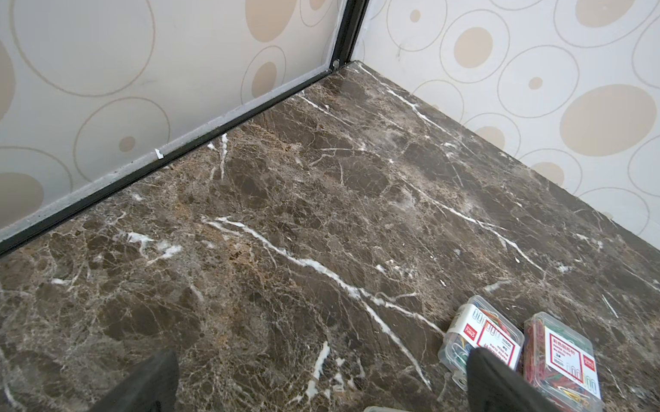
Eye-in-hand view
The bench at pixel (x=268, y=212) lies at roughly 29.0 centimetres from the camera.
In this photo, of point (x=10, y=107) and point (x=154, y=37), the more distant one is point (x=154, y=37).
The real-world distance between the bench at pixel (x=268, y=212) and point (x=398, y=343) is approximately 16.4 centimetres.
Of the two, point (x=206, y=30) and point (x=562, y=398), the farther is point (x=206, y=30).
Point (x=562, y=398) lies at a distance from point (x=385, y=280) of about 16.7 centimetres.
